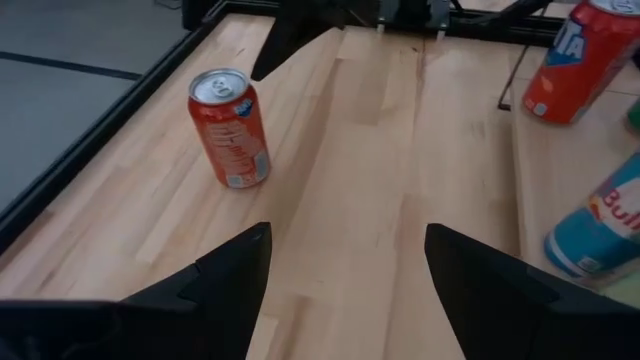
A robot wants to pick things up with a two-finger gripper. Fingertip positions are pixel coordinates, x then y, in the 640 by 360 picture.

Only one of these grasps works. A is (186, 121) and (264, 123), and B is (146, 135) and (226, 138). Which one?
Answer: A

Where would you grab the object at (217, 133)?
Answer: [[182, 124], [269, 103]]

